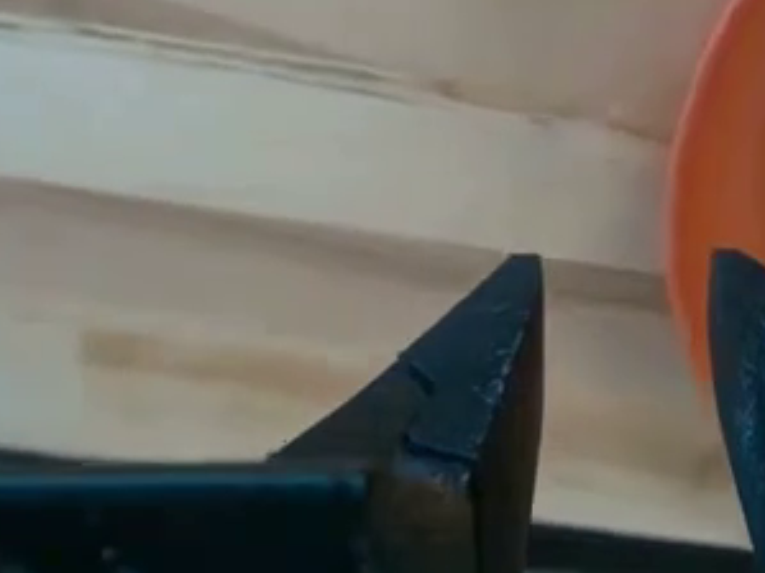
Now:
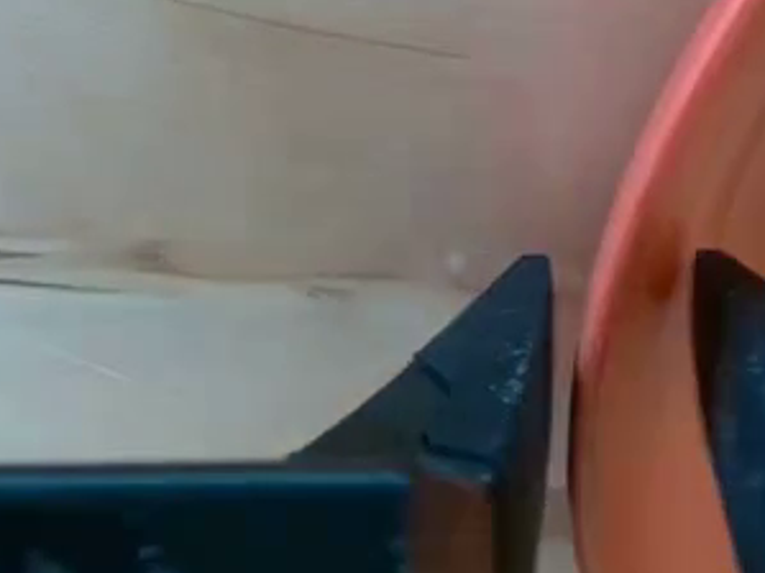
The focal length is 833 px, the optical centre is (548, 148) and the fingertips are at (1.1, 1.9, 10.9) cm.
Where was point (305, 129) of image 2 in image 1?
[537, 21]
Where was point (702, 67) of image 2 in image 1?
[727, 19]
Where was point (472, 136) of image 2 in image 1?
[631, 33]
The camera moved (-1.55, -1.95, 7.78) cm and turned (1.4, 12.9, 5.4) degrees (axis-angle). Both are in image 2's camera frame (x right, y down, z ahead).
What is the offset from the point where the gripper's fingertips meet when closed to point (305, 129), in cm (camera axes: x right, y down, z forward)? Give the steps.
In image 1: (537, 21)
Lens distortion: small
With the camera's turn undone = (537, 21) rotated by (-1.4, -12.9, -5.4) degrees = (335, 49)
Disparity in y = 49 - 129 = -80 px
Pixels from centre = 49 - 148 = -99 px
Depth = (focal length * move down - pixels from centre * move ahead) / disparity = (833 * (-1.95) - (-99) * 7.78) / (-80) = (-1624.35 - (-770.22)) / (-80) = -854.13 / (-80) = 10.7 cm
Right of the camera = (x - centre x) * depth / focal length = (305 - 548) * 10.7 / 833 = -3.1 cm
Down from the camera = (y - centre y) * depth / focal length = (129 - 148) * 10.7 / 833 = -0.2 cm
Offset = (right, down, depth) - fingertips = (-3.1, -0.2, 10.7) - (1.1, 1.9, 10.9) = (-4.2, -2.1, -0.2) cm
Between the fingers? no
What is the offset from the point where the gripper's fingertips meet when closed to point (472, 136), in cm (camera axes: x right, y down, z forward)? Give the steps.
In image 1: (631, 33)
Lens distortion: small
With the camera's turn undone = (631, 33) rotated by (-1.4, -12.9, -5.4) degrees = (433, 55)
Disparity in y = 55 - 136 = -81 px
Pixels from centre = 55 - 148 = -93 px
Depth = (focal length * move down - pixels from centre * move ahead) / disparity = (833 * (-1.95) - (-93) * 7.78) / (-81) = (-1624.35 - (-723.54)) / (-81) = -900.81 / (-81) = 11.1 cm
Right of the camera = (x - centre x) * depth / focal length = (472 - 548) * 11.1 / 833 = -1.0 cm
Down from the camera = (y - centre y) * depth / focal length = (136 - 148) * 11.1 / 833 = -0.2 cm
Offset = (right, down, depth) - fingertips = (-1.0, -0.2, 11.1) - (1.1, 1.9, 10.9) = (-2.1, -2.1, 0.2) cm
Between the fingers? no
